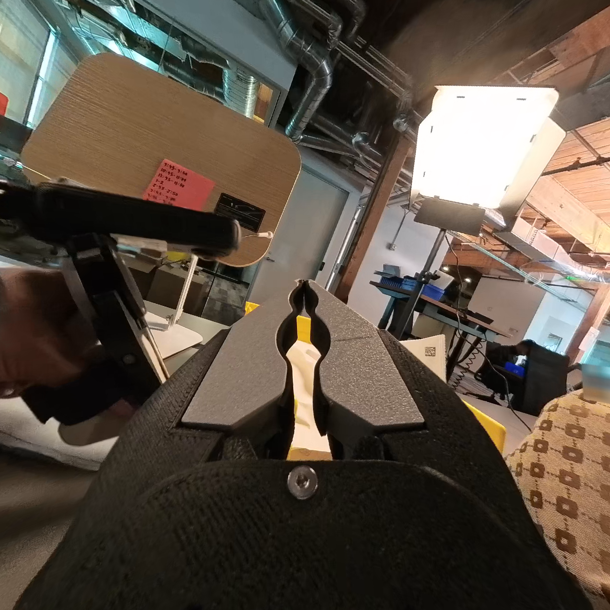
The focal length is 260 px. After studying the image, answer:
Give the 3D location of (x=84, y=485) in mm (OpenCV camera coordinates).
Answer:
(-138, 113, 160)

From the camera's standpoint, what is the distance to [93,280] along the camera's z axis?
139 mm

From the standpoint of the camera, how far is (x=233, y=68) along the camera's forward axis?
301.5 cm

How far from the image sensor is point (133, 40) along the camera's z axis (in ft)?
10.494

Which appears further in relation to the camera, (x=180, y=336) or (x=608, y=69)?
(x=608, y=69)

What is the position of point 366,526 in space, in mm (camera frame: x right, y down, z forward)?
(11, 39, 44)

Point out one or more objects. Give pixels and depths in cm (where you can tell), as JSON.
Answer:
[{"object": "bright light panel", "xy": [478, 142], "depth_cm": 55.6}, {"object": "yellow bin", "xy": [303, 327]}, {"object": "white booklet", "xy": [425, 355]}, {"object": "patterned cushion", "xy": [561, 495], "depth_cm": 21.5}]

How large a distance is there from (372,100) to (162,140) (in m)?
3.375

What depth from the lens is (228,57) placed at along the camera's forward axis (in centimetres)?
234.4

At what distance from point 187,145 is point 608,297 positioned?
21.969 ft

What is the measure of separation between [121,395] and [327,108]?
403.9 centimetres

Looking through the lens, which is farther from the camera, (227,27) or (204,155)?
(227,27)

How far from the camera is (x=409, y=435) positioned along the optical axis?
0.062 metres

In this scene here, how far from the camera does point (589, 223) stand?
4.004 meters

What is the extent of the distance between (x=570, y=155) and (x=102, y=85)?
466.5cm

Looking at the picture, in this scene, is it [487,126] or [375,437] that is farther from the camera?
[487,126]

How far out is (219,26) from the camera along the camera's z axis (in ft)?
7.265

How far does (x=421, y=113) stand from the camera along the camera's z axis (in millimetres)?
2684
